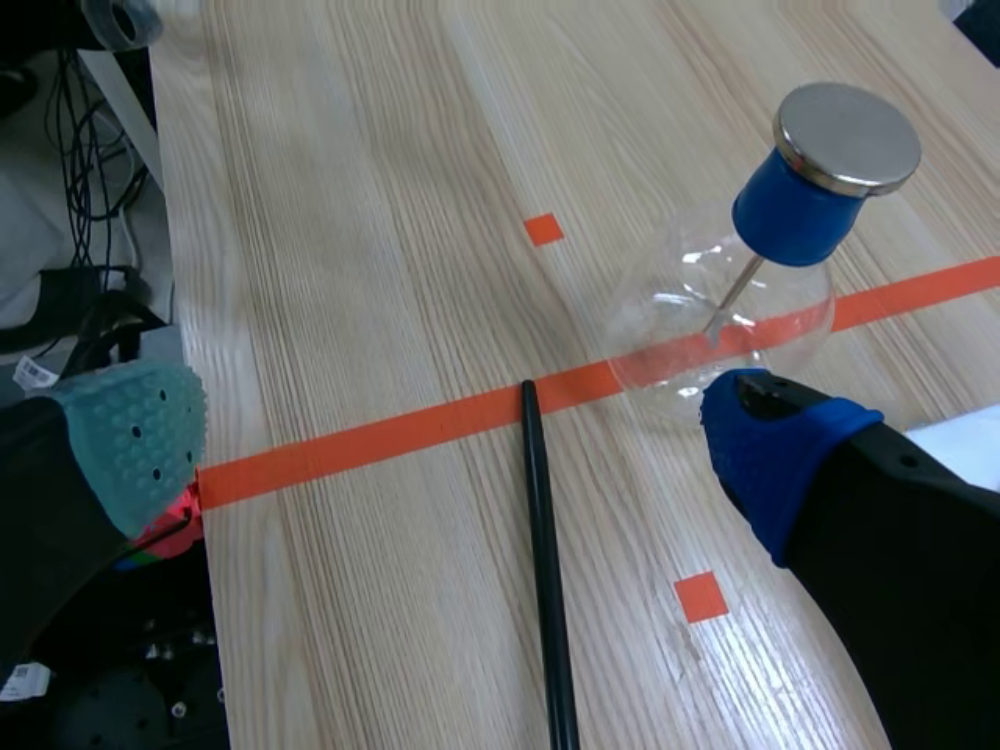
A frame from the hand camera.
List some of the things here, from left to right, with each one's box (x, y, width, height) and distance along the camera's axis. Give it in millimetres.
1. black stick: [522, 381, 58, 369], 247 mm
2. glass jar: [606, 83, 314, 339], 233 mm

